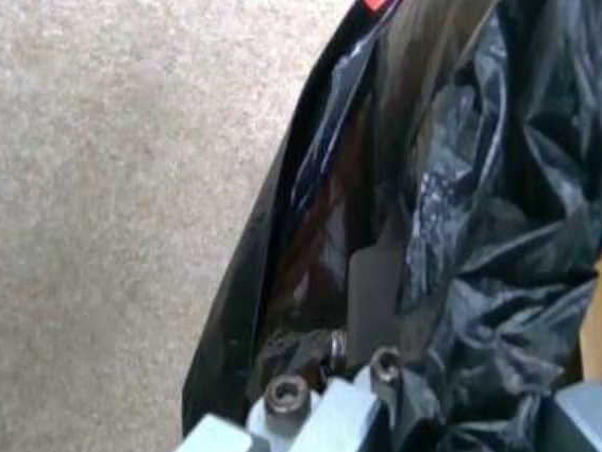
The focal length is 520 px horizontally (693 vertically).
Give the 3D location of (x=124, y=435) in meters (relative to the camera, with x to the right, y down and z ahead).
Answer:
(-0.110, 0.100, 0.344)

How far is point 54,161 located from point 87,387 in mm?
129

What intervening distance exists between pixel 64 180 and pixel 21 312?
0.255 ft

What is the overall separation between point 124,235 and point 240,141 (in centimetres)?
11.2

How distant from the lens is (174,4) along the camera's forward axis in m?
0.486

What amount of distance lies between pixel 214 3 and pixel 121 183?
0.169 meters

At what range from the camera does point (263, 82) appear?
1.579ft

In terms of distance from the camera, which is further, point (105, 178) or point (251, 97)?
point (251, 97)

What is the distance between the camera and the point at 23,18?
438 millimetres

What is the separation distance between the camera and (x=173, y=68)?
0.459 metres

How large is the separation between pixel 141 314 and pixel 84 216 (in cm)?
6.8

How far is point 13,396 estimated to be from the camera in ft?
1.106

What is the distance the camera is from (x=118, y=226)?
0.394 m

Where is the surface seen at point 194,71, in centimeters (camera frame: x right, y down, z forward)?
(-8.9, -9.9, 46.4)

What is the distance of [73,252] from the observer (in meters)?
0.379

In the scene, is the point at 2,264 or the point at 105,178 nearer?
the point at 2,264

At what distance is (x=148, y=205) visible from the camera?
40.6 centimetres

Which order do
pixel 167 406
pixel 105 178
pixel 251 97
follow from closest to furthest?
pixel 167 406
pixel 105 178
pixel 251 97

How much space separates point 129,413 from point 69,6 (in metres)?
0.260

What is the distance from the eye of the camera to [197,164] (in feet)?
1.412

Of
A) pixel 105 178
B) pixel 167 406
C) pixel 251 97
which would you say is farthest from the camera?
pixel 251 97

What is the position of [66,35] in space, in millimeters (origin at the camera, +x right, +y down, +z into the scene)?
(-184, -114, 442)
